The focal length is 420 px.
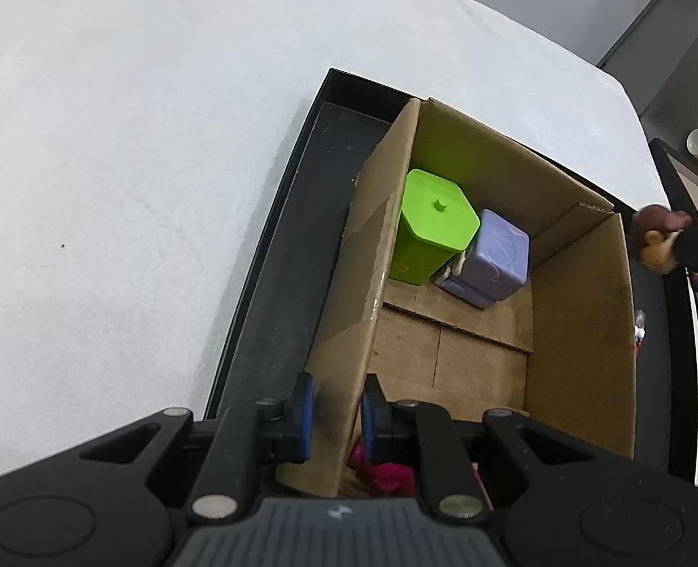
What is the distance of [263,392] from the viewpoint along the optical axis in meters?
0.204

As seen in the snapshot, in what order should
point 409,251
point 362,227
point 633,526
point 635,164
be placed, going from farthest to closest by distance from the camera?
1. point 635,164
2. point 409,251
3. point 362,227
4. point 633,526

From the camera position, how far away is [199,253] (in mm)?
226

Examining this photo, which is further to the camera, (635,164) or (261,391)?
(635,164)

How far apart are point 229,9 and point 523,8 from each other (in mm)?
1285

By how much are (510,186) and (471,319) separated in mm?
83

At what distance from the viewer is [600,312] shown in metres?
0.208

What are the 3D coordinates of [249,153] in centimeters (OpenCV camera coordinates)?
(-6.5, -8.6, 26.5)

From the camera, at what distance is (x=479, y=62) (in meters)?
0.411

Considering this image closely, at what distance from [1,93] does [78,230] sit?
17.7cm

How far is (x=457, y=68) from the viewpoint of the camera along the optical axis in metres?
0.392

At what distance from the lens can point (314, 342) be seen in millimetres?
209

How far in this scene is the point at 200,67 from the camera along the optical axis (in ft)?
0.955

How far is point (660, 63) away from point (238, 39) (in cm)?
130.4

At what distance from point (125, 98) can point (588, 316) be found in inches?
13.45

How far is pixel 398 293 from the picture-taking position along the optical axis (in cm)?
24.0

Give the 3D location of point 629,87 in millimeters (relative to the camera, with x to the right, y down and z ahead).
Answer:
(923, -640, 1047)

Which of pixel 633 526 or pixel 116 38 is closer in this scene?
pixel 633 526

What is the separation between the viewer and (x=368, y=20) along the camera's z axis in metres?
0.388

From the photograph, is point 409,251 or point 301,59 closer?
point 409,251

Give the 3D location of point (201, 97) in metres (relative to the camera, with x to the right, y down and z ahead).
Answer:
(-0.108, -0.137, 0.276)

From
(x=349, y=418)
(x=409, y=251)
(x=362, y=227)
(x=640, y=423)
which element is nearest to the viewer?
(x=349, y=418)

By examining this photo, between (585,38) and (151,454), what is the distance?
5.559 ft
